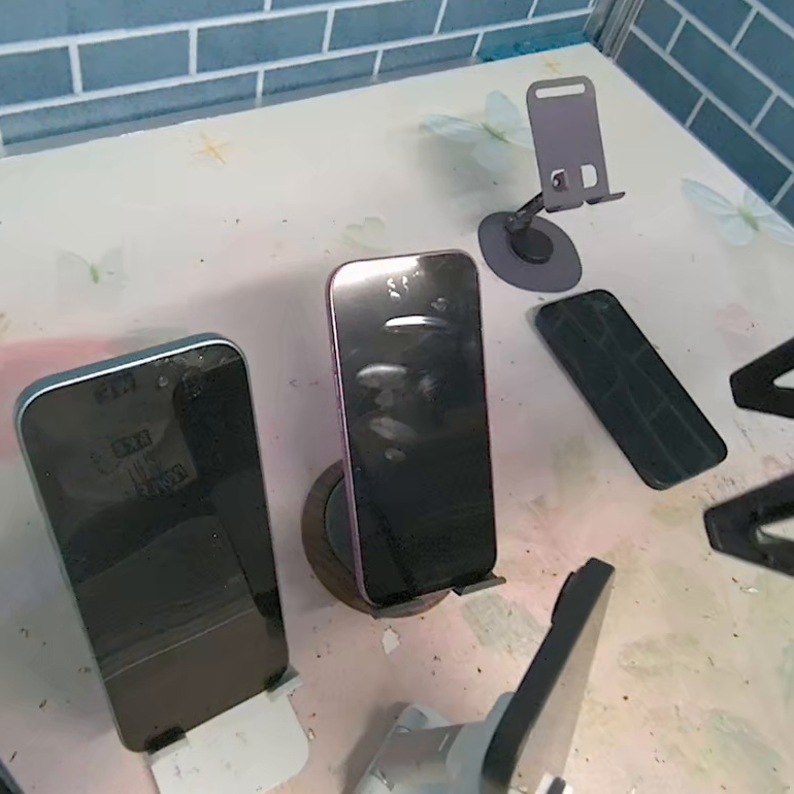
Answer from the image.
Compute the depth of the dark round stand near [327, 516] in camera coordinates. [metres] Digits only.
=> 0.373
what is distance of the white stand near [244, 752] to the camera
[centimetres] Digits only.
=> 30.7
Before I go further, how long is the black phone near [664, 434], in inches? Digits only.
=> 5.7
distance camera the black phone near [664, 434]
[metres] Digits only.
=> 0.458
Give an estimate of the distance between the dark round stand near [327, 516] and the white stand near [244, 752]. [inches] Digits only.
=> 4.6
